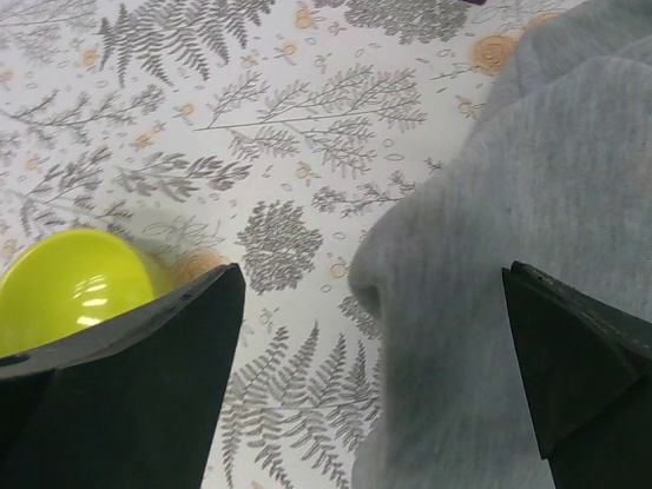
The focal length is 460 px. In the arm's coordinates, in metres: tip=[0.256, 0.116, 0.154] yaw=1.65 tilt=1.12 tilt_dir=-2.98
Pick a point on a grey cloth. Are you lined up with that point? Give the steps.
Grey cloth: at (601, 173)
Where the gripper would land if it went straight down: (374, 276)
Error right in the picture ≈ 0.076 m
Error up in the picture ≈ 0.033 m
Picture right, in the arm's axes = (cos(yaw), sin(yaw)) = (cos(1.65), sin(1.65)) = (-0.079, 0.997)
Picture up, in the arm's axes = (-sin(yaw), cos(yaw)) = (-0.997, -0.079)
Move = error right × picture right + error up × picture up = 0.076 × (-0.079, 0.997) + 0.033 × (-0.997, -0.079) = (-0.039, 0.073) m
Target = tip + move = (0.256, 0.116) + (-0.039, 0.073) = (0.217, 0.189) m
Length of the move = √((-0.039)² + 0.073²) = 0.083 m
Lined up (within 0.02 m)? 0.083 ≥ 0.02, so no
